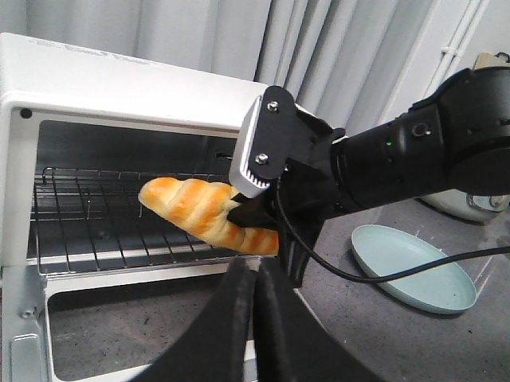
**Question:** Given the gripper's current pointing direction, how far ahead of the fingertips is the orange-and-cream striped croissant-shaped bread located at (197,204), in mm? Just the number.
**Answer:** 232

**Question:** Determine the left-right offset of the orange-and-cream striped croissant-shaped bread located at (197,204) from the fingertips. (in mm) Just the number. Count right as positive.
**Answer:** -50

